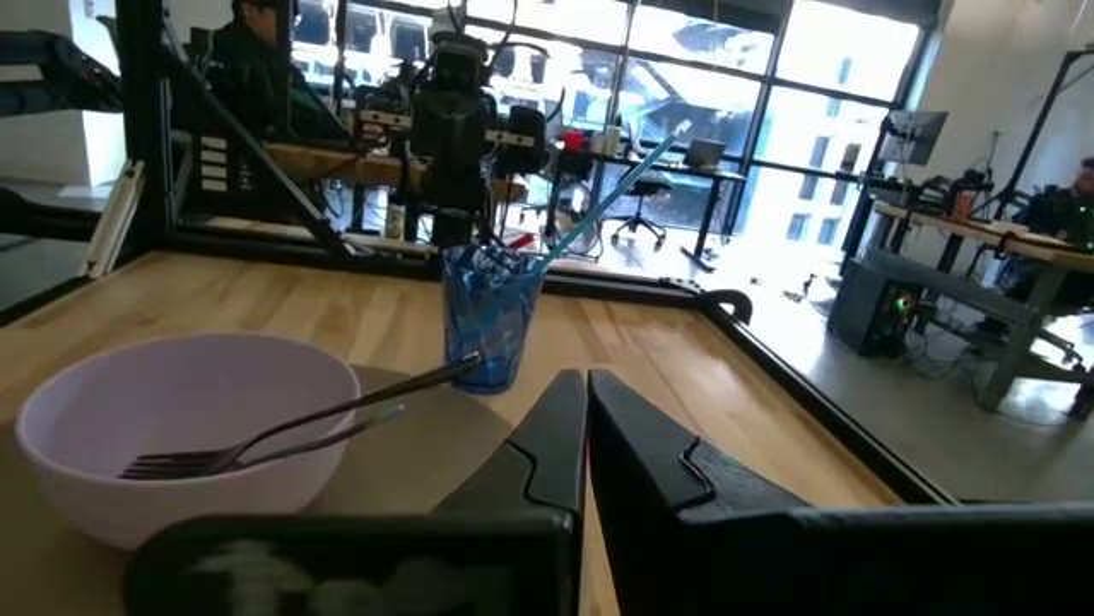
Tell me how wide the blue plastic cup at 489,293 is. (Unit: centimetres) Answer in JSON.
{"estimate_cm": 7.1}
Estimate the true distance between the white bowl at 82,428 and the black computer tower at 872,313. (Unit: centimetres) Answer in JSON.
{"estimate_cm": 351.2}
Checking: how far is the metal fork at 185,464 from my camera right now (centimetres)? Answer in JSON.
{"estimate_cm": 28.6}
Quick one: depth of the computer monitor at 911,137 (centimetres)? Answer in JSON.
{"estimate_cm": 357.2}
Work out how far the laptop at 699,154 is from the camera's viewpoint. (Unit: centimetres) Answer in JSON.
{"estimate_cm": 425.3}
